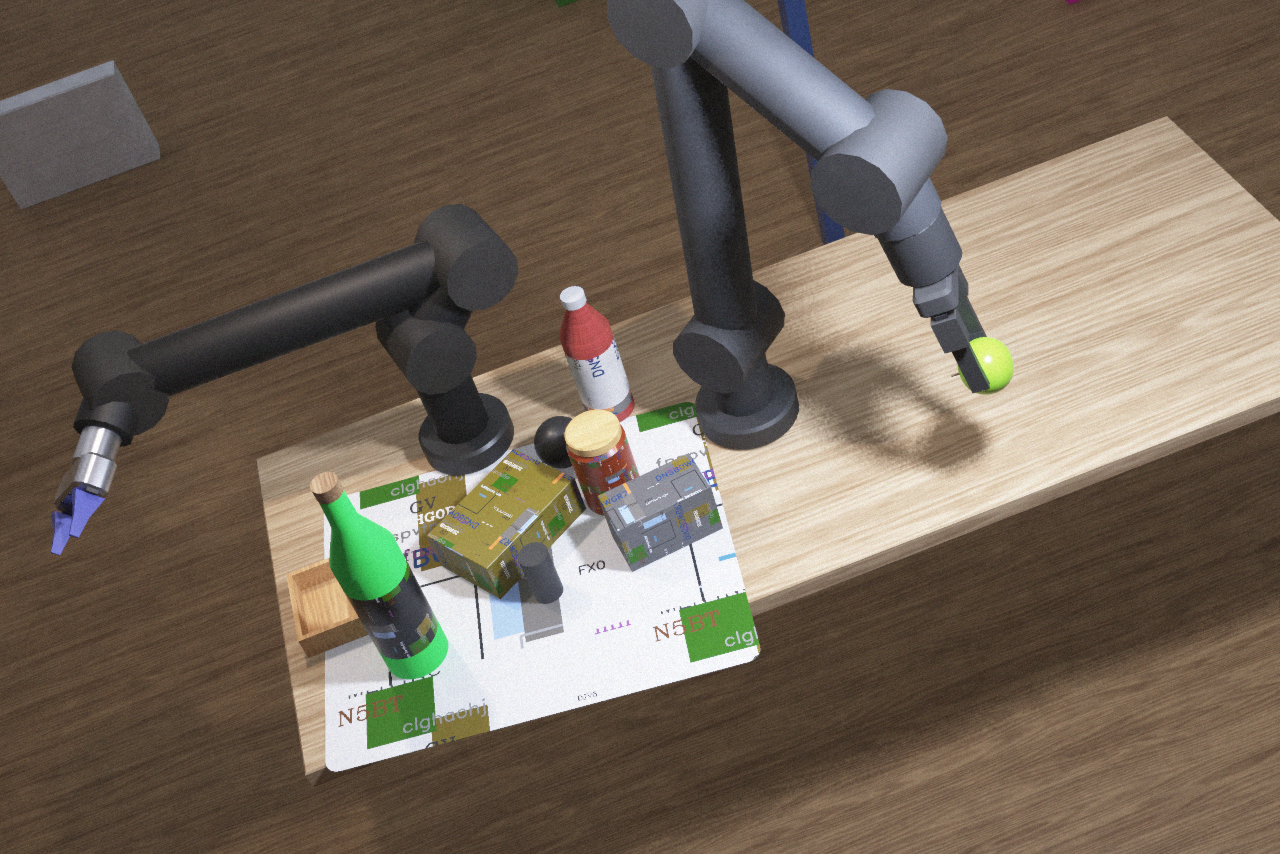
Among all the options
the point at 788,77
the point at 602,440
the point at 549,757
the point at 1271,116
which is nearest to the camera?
the point at 788,77

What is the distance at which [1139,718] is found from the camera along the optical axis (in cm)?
234.0

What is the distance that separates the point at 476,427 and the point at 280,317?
28.8 cm

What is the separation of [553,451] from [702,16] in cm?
63.8

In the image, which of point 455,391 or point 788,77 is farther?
point 455,391

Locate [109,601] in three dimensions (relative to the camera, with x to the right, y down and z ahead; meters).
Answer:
(-1.030, 0.339, 3.016)

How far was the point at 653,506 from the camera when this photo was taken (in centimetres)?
179.1

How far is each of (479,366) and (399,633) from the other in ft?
5.120

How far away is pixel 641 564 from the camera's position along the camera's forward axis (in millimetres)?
1828

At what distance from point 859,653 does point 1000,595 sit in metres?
0.252

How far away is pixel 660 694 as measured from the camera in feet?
8.430

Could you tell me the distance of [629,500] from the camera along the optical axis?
1806 mm

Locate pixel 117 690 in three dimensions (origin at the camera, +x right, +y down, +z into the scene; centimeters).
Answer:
(-95.8, 48.3, 285.0)

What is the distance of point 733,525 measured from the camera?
6.059ft

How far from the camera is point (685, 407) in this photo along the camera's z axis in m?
2.004

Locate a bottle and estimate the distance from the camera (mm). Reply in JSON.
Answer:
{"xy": [380, 585], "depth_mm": 1679}

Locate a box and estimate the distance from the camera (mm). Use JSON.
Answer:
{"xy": [661, 512], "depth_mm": 1787}

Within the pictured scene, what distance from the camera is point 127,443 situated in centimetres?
191.1

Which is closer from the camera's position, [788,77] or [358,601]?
[788,77]
